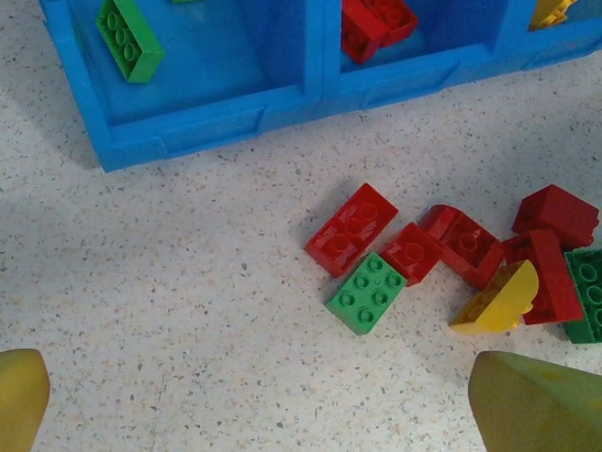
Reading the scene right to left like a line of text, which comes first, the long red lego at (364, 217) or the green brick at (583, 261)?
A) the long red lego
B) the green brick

B)

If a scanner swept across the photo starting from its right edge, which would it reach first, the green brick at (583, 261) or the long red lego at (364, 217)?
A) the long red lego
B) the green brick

B)

